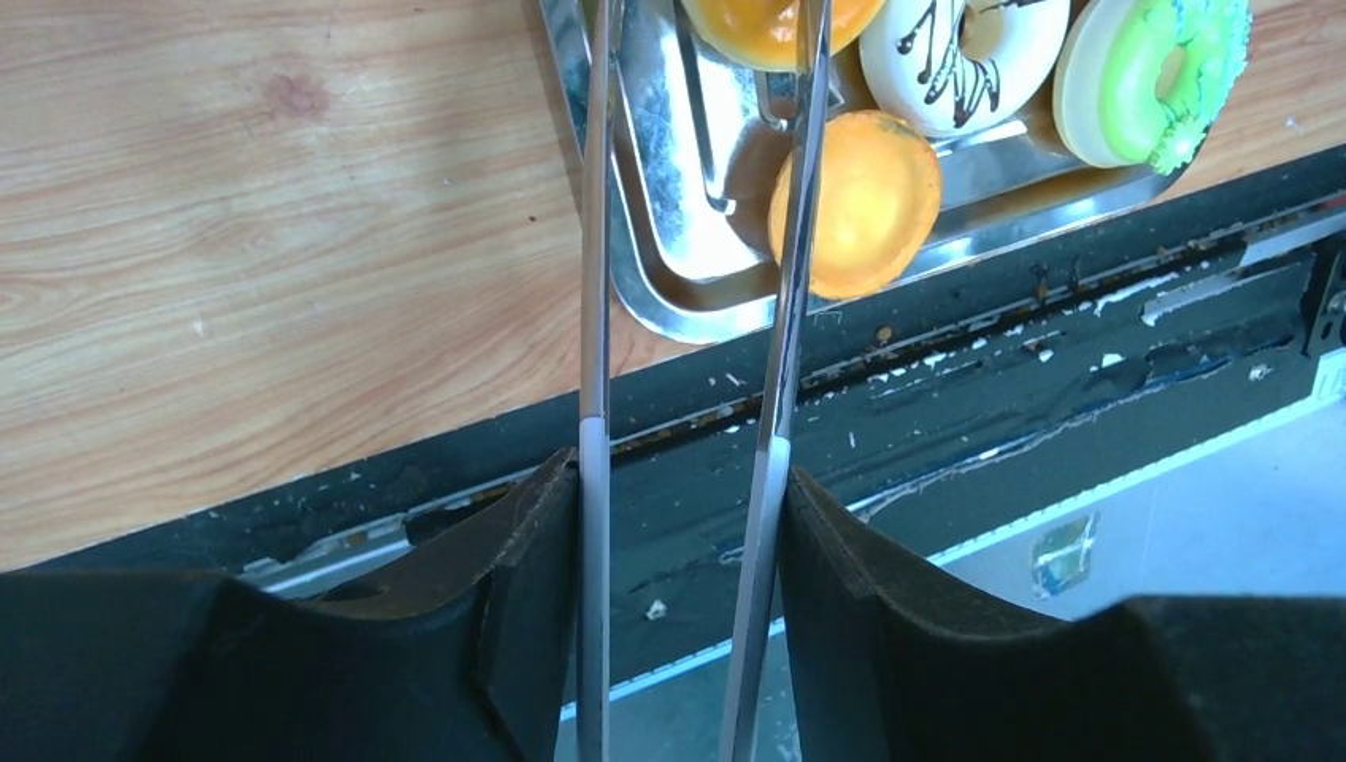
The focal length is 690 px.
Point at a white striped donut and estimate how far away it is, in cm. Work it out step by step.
Location: (961, 65)
Edges: (864, 70), (1049, 70)
Size in pixels = 1049 - 864 = 185 px
True size ≈ 6.2 cm
Distance from the camera = focal length * true size / size in pixels = 690 * 6.2 / 185 = 23.1 cm
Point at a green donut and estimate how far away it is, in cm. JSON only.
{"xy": [1149, 81], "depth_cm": 23.5}
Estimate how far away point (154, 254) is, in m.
0.195
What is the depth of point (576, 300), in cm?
24.1
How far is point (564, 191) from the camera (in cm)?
22.3
